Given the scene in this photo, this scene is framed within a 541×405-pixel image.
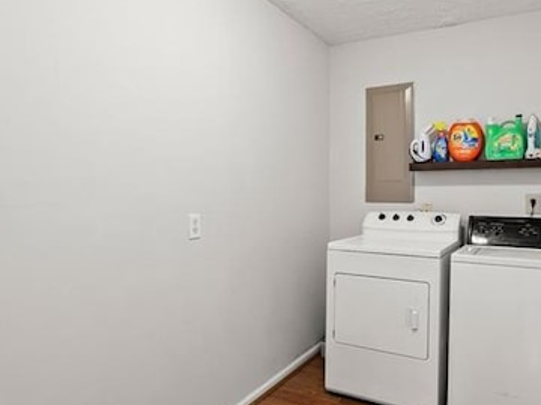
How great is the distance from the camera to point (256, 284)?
2.30m

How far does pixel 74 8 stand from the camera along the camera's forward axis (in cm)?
149

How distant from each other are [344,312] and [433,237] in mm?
747

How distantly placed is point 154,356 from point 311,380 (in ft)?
3.81

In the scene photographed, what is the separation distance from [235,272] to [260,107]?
981mm

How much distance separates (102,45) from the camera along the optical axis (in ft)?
5.15

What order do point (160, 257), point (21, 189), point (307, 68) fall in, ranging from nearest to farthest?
1. point (21, 189)
2. point (160, 257)
3. point (307, 68)

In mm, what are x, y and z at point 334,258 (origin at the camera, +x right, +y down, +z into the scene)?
(410, 344, 2267)

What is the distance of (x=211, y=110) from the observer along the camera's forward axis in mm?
2001

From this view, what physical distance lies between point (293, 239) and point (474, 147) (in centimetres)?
136

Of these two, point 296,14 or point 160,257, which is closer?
point 160,257

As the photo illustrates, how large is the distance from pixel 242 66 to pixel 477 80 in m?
1.56

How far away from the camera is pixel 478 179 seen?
91.6 inches

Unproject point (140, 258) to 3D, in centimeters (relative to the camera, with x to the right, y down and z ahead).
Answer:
(-51, 23, 172)

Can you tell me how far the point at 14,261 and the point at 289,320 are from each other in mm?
1634

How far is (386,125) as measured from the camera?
272 centimetres

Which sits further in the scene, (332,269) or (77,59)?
(332,269)

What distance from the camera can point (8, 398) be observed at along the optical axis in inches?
54.0

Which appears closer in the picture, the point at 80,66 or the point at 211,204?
the point at 80,66

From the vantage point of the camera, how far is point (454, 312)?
1842mm

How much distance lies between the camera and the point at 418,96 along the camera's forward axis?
2.56m

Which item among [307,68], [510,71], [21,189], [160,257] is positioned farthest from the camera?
[307,68]

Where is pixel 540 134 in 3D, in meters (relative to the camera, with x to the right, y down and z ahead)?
(1.67, -0.42, 2.01)
